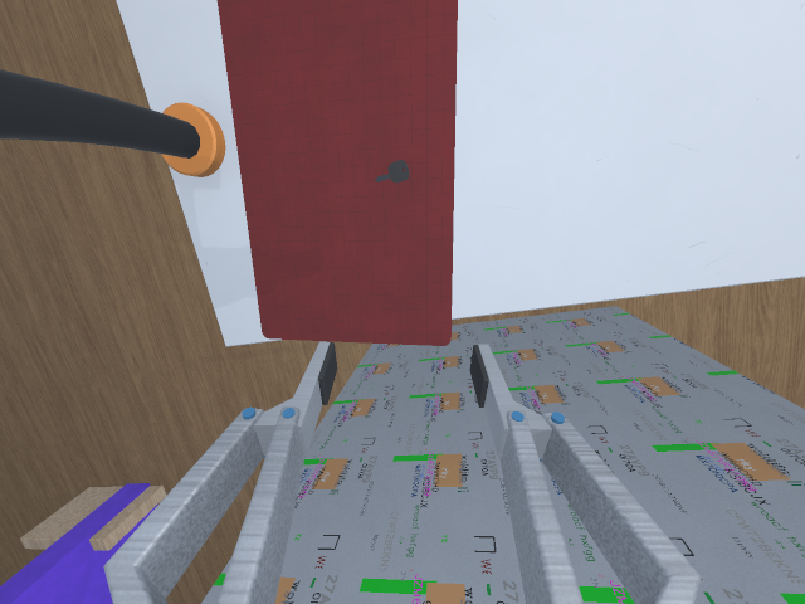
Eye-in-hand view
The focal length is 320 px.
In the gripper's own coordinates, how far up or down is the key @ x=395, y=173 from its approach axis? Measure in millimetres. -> 48 up
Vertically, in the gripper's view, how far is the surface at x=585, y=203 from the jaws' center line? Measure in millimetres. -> 19 up
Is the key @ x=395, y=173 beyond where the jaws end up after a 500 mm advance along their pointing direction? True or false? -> false
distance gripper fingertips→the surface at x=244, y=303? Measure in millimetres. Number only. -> 415
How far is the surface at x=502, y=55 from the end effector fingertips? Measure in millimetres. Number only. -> 386
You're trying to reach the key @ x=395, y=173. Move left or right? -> left
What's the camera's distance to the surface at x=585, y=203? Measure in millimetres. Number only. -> 393
